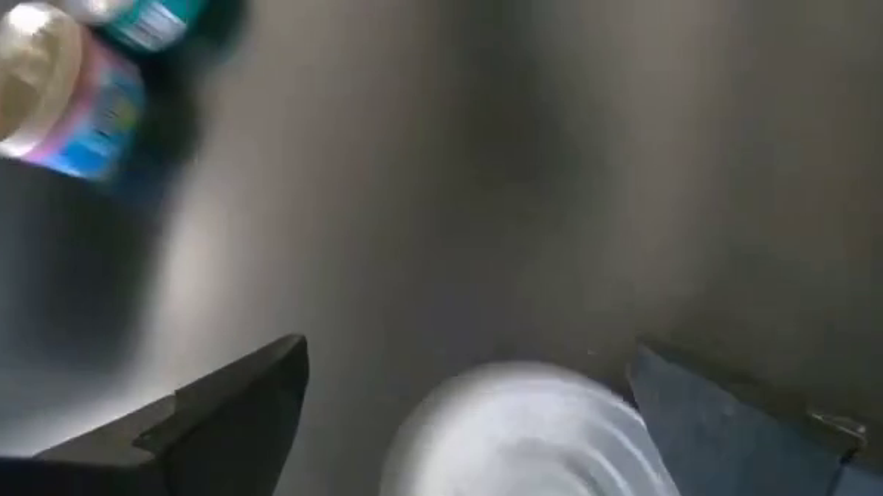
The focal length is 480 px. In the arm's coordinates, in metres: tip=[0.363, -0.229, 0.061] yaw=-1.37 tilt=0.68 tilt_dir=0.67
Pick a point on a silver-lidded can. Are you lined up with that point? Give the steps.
Silver-lidded can: at (519, 450)
Where the gripper would land, going straight down: (516, 366)
Gap right in the picture ≈ 0.000 m
Gap up in the picture ≈ -0.027 m
Picture right, in the arm's axes = (cos(yaw), sin(yaw)) = (cos(-1.37), sin(-1.37)) = (0.199, -0.980)
Picture up, in the arm's axes = (-sin(yaw), cos(yaw)) = (0.980, 0.199)
Move = gap right × picture right + gap up × picture up = 0.000 × (0.199, -0.980) + (-0.027) × (0.980, 0.199) = (-0.026, -0.005) m
Target = tip + move = (0.363, -0.229) + (-0.026, -0.005) = (0.337, -0.234) m
Distance to move = √((-0.026)² + (-0.005)²) = 0.026 m
Lined up (within 0.02 m)? 0.026 ≥ 0.02, so no
